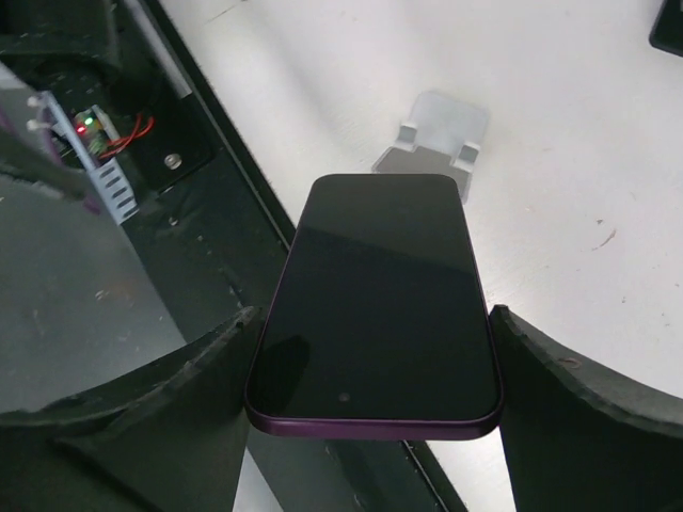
Estimate the distance between the camera and the small white plastic phone stand at pixel x=433, y=133.
a: 709 mm
b: 408 mm
b
the depth at the spot at x=64, y=70?
a: 360 mm
b: 663 mm
c: 196 mm
d: 106 mm
a
From the small white plastic phone stand at pixel x=433, y=133, how far is the spot at x=243, y=191?
a: 558 mm
b: 105 mm
c: 320 mm
d: 183 mm
d
For the log: distance between the spot at x=392, y=130 and the spot at x=152, y=74?
a: 422 mm
b: 124 mm
c: 229 mm
c
From the camera, how far is the spot at x=152, y=74?
a: 285 mm
b: 441 mm
c: 184 mm
d: 119 mm
b
